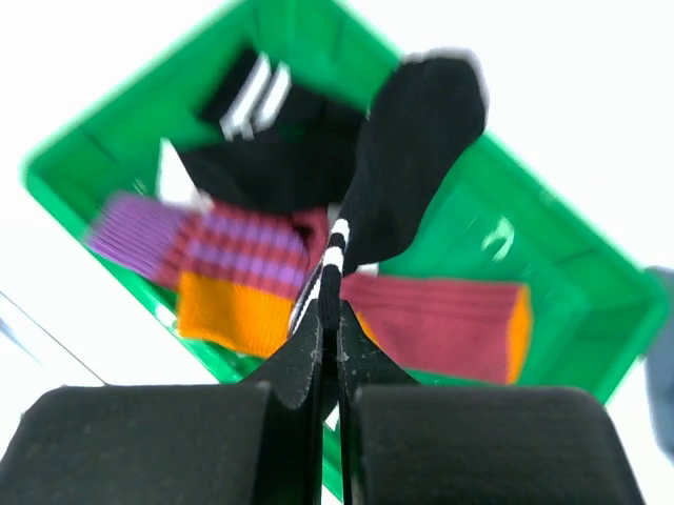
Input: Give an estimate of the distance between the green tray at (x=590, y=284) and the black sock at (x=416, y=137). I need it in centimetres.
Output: About 18.3 cm
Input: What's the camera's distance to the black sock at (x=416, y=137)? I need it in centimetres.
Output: About 26.0 cm
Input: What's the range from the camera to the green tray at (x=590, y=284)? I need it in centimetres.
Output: About 31.4 cm
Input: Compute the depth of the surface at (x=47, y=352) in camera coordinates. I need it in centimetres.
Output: About 28.0 cm
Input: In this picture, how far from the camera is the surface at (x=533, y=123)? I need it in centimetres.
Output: About 36.9 cm
